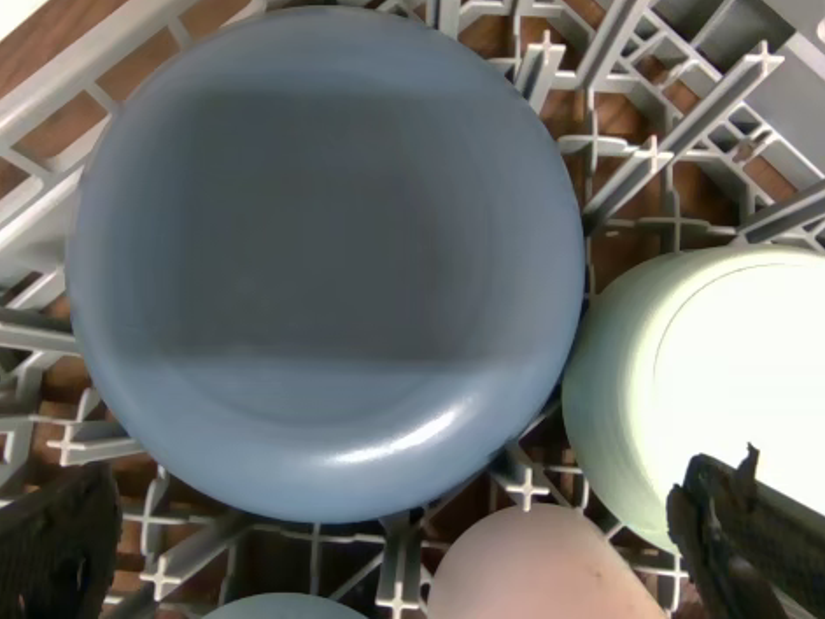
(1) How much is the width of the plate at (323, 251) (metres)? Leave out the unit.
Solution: 0.174
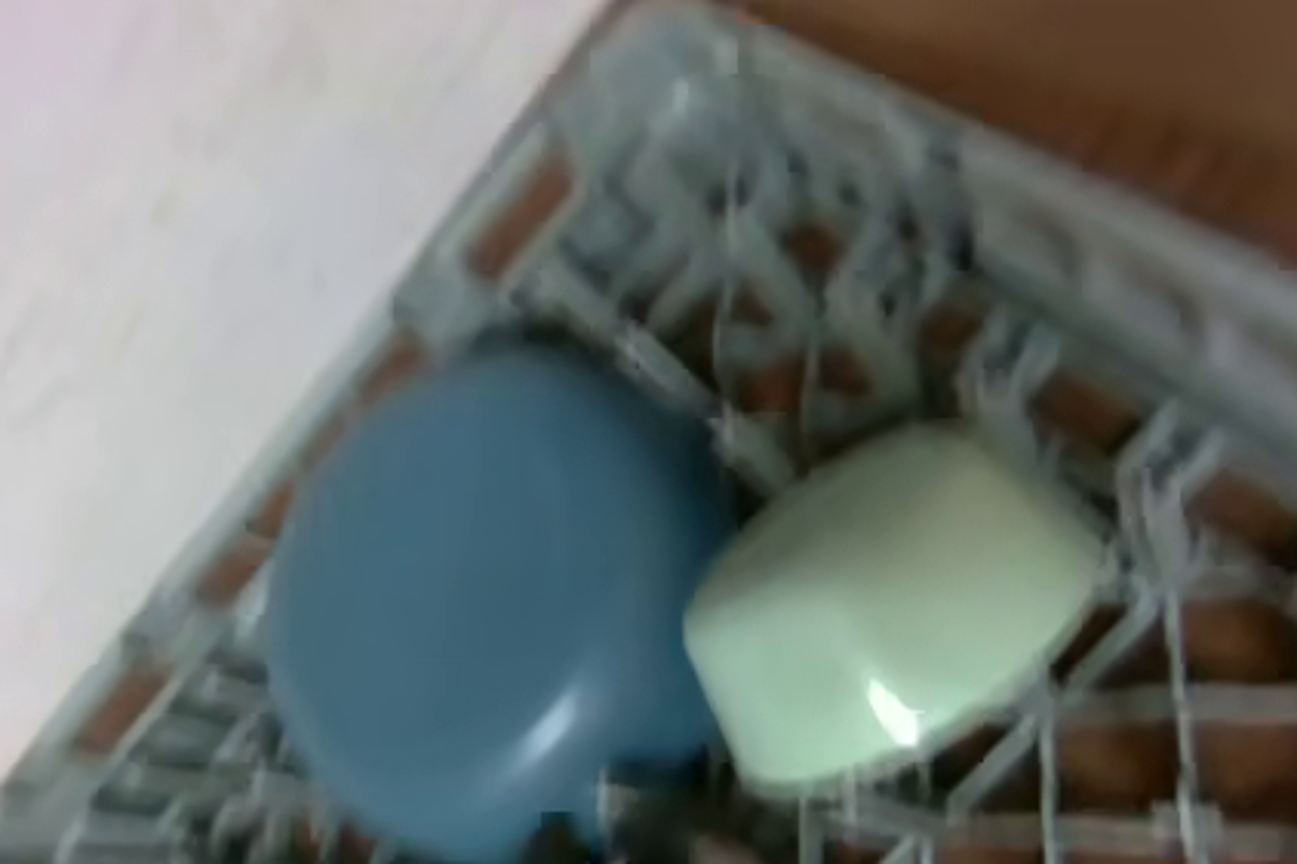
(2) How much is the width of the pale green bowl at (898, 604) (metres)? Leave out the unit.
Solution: 0.113
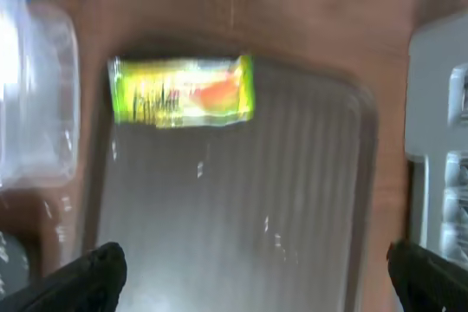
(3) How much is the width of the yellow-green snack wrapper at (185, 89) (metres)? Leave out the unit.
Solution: 0.068
